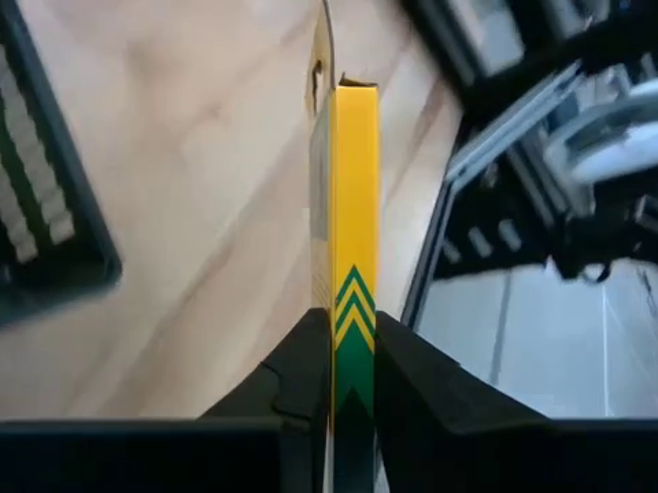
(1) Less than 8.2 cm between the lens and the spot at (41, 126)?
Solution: nope
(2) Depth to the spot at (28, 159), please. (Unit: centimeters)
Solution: The depth is 12.6 cm.
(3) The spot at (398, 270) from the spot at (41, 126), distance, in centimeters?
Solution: They're about 24.4 cm apart.
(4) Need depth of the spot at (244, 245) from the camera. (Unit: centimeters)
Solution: Around 22.5 cm.
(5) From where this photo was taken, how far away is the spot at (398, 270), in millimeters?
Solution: It's 322 mm away.
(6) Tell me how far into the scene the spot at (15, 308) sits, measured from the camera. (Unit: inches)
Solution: Maybe 4.2 in.
